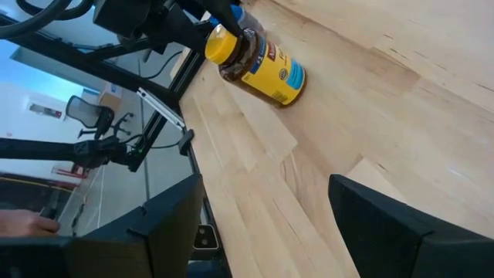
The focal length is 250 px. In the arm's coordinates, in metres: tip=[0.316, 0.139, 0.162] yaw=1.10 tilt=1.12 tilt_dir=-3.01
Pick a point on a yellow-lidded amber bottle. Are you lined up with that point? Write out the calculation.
Yellow-lidded amber bottle: pixel (258, 66)
Where the gripper would land if it went straight down: (414, 224)
Offset right in the picture ~ -0.090 m
Offset up in the picture ~ 0.183 m
Picture right, in the arm's axes = (cos(yaw), sin(yaw)) = (cos(1.10), sin(1.10)) = (0.454, 0.891)
Picture up, in the arm's axes = (-sin(yaw), cos(yaw)) = (-0.891, 0.454)
Move = offset right * picture right + offset up * picture up = -0.090 * (0.454, 0.891) + 0.183 * (-0.891, 0.454) = (-0.204, 0.003) m
New position = tip + move = (0.316, 0.139) + (-0.204, 0.003) = (0.112, 0.142) m
Distance to move = sqrt((-0.204)**2 + 0.003**2) = 0.204 m
Lined up (within 0.02 m)? 0.204 >= 0.02, so no
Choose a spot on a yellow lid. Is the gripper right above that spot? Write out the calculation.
Yellow lid: pixel (221, 41)
Where the gripper would land if it went straight down: (414, 224)
Offset right in the picture ~ -0.099 m
Offset up in the picture ~ 0.200 m
Picture right, in the arm's axes = (cos(yaw), sin(yaw)) = (cos(1.10), sin(1.10)) = (0.454, 0.891)
Picture up, in the arm's axes = (-sin(yaw), cos(yaw)) = (-0.891, 0.454)
Move = offset right * picture right + offset up * picture up = -0.099 * (0.454, 0.891) + 0.200 * (-0.891, 0.454) = (-0.223, 0.003) m
New position = tip + move = (0.316, 0.139) + (-0.223, 0.003) = (0.093, 0.142) m
Distance to move = sqrt((-0.223)**2 + 0.003**2) = 0.223 m
Lined up (within 0.02 m)? 0.223 >= 0.02, so no
